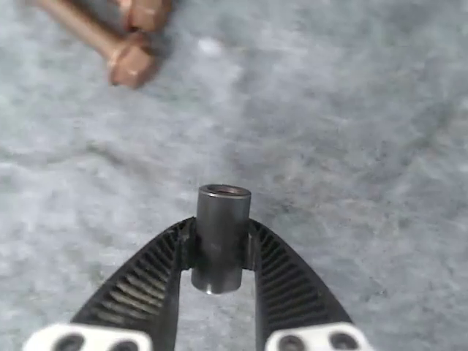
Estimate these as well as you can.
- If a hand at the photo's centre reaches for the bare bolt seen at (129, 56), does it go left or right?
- Left.
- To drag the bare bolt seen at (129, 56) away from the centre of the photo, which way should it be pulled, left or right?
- Left.
